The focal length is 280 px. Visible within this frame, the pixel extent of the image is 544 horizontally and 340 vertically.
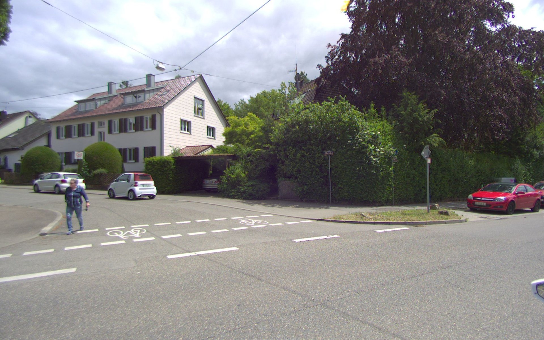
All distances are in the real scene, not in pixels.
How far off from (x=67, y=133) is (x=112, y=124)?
283 inches

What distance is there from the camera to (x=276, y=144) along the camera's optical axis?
17289mm

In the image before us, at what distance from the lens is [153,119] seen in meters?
25.7

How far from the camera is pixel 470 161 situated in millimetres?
19525

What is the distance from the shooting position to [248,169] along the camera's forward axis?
1840 cm

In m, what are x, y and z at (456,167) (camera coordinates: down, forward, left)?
(-0.31, 18.43, -12.09)

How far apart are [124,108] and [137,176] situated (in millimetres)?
13513

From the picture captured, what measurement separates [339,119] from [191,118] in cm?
1818

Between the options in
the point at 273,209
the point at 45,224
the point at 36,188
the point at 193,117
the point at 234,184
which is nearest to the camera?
the point at 45,224

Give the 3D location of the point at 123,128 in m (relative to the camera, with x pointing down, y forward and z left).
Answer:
(-4.11, 27.30, 14.73)

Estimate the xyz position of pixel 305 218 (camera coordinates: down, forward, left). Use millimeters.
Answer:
(1648, 10420, -1156)

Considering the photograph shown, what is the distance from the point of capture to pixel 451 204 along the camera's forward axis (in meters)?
14.4

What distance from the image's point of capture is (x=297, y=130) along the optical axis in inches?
642

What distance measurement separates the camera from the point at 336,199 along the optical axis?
1557cm

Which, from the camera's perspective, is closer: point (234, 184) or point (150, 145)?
point (234, 184)

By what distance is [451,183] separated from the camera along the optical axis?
18286 millimetres

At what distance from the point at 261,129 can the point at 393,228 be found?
12227mm

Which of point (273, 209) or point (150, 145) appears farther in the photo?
point (150, 145)

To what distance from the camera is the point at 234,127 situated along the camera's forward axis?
72.4ft

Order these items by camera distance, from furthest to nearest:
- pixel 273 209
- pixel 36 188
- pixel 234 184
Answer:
pixel 36 188
pixel 234 184
pixel 273 209

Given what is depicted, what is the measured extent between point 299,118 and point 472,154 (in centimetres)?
1328

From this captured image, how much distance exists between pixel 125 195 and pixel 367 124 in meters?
14.8

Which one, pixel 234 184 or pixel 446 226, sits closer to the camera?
pixel 446 226
